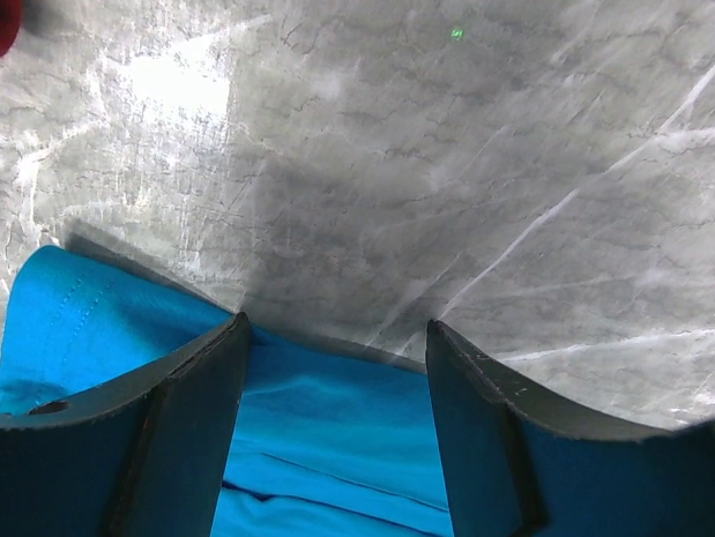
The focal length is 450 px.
In this image, the depth of the spot at 397,415 is roughly 173 millimetres.
The estimated distance from the spot at 397,415 to the spot at 312,422 is 33 millimetres.
Comparing the spot at 606,401 with the spot at 143,110, the nearer to the camera is the spot at 143,110.
